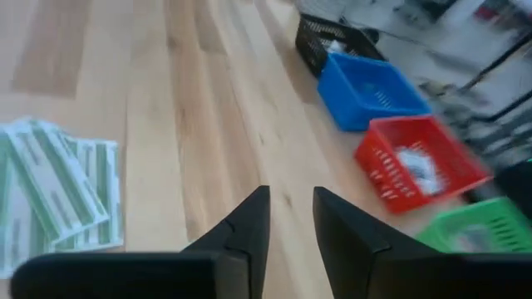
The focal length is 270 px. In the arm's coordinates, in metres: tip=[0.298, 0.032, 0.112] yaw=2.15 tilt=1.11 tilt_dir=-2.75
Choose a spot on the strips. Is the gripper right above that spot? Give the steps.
Strips: pixel (58, 195)
Going straight down, the gripper lands at: (218, 282)
Gap right in the picture ≈ -0.123 m
Gap up in the picture ≈ 0.044 m
Picture right, in the arm's axes = (cos(yaw), sin(yaw)) = (cos(2.15), sin(2.15)) = (-0.547, 0.837)
Picture up, in the arm's axes = (-sin(yaw), cos(yaw)) = (-0.837, -0.547)
Move = gap right × picture right + gap up × picture up = -0.123 × (-0.547, 0.837) + 0.044 × (-0.837, -0.547) = (0.030, -0.127) m
Target = tip + move = (0.298, 0.032) + (0.030, -0.127) = (0.328, -0.095) m
Distance to move = √(0.030² + (-0.127)²) = 0.130 m
Lined up (within 0.02 m)? 0.130 ≥ 0.02, so no
